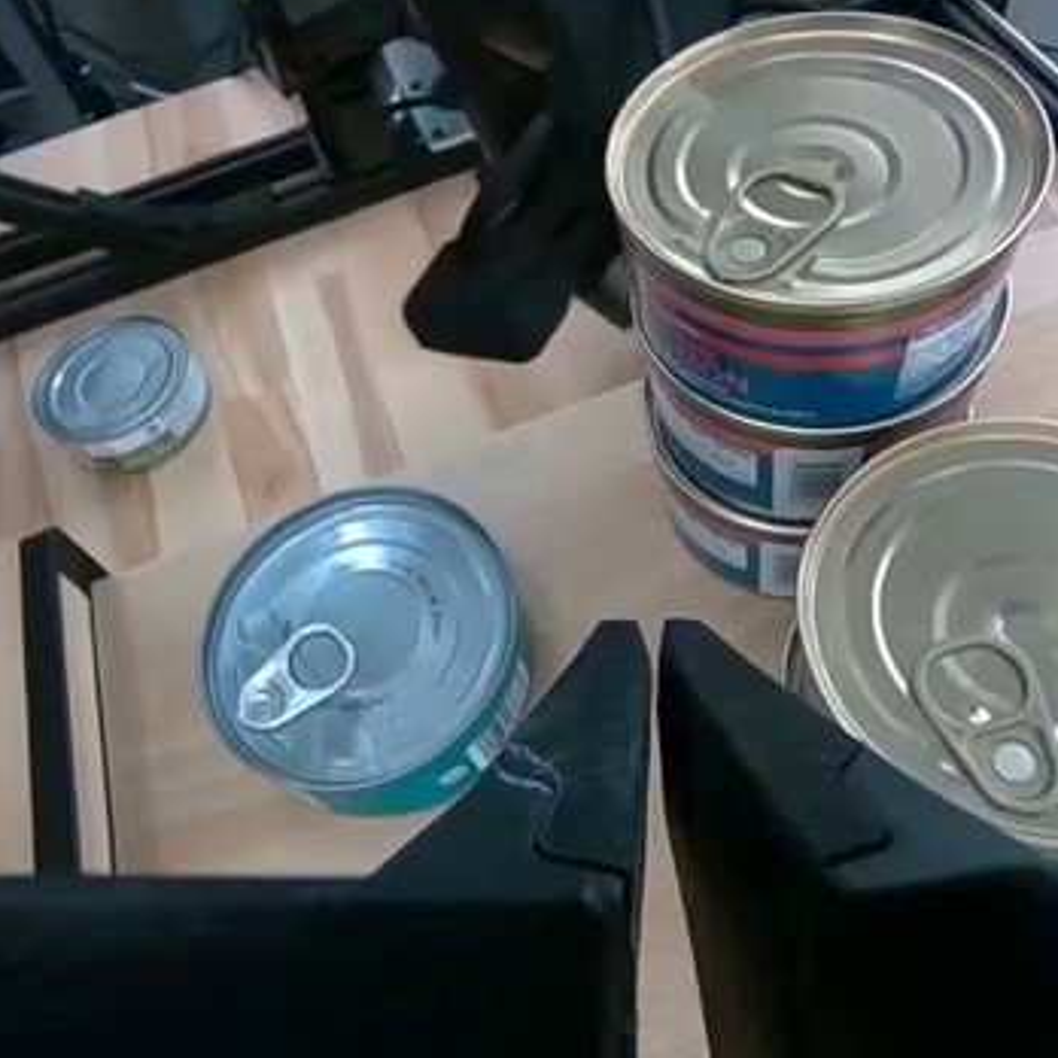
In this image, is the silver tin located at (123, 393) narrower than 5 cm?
no
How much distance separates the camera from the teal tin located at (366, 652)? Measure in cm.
about 25.7 cm
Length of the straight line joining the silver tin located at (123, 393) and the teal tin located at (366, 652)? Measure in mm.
about 338 mm
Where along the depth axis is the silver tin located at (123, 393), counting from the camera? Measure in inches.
about 20.6 in
